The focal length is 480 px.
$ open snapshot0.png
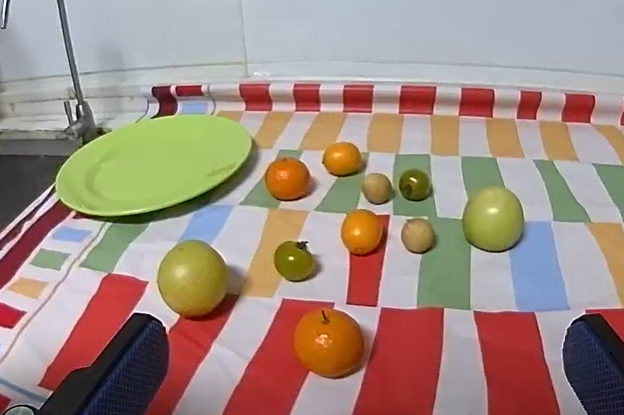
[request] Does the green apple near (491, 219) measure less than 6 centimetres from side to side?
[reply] Yes
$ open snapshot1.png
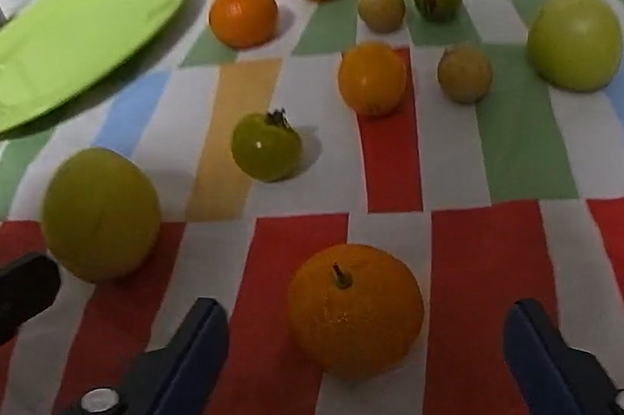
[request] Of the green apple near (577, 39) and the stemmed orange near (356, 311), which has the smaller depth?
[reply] The stemmed orange
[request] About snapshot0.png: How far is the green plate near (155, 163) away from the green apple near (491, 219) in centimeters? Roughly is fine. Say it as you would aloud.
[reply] Thirty-six centimetres
